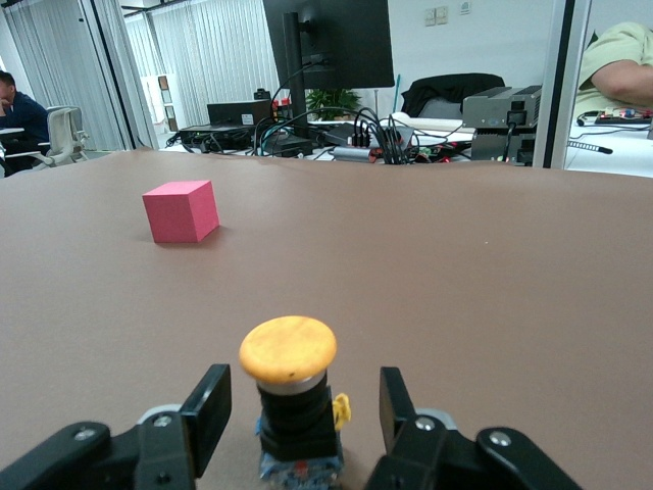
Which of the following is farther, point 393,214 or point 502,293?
point 393,214

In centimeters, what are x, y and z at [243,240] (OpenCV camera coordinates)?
(-9.9, -1.0, 45.5)

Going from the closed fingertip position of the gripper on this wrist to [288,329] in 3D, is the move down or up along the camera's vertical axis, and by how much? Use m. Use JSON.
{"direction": "up", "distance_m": 0.030}

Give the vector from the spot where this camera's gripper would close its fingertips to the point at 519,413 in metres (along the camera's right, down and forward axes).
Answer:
(0.108, 0.022, 0.037)

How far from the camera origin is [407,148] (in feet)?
2.86

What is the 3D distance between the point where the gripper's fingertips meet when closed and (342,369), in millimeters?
83

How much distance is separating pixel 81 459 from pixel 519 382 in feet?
0.69

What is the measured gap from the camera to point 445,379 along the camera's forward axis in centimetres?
22.9

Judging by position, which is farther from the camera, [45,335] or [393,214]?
[393,214]

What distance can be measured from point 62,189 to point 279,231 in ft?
1.94

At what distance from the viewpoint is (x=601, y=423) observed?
192mm

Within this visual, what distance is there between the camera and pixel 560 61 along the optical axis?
1.737 feet

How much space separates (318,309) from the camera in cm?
30.9

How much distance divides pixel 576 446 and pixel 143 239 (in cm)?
47.2

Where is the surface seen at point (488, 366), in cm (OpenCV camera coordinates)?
(9.4, 7.0, 23.5)

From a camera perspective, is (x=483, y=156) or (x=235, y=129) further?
(x=235, y=129)

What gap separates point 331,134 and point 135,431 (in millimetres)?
1018

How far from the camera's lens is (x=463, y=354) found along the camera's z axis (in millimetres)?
246

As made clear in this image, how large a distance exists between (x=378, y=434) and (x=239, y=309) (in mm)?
161

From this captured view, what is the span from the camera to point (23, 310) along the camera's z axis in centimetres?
34.5

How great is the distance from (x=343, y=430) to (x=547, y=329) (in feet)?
0.51

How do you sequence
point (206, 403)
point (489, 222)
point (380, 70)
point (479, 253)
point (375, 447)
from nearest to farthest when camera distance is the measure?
point (206, 403)
point (375, 447)
point (479, 253)
point (489, 222)
point (380, 70)

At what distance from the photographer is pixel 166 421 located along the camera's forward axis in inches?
4.43

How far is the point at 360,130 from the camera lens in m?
0.88

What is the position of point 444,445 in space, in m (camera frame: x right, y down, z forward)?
(0.031, 0.053, 0.106)

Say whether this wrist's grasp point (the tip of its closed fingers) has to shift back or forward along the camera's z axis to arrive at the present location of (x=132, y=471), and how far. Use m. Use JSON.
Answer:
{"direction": "back", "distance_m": 0.062}

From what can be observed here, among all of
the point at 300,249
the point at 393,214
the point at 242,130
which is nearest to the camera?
the point at 300,249
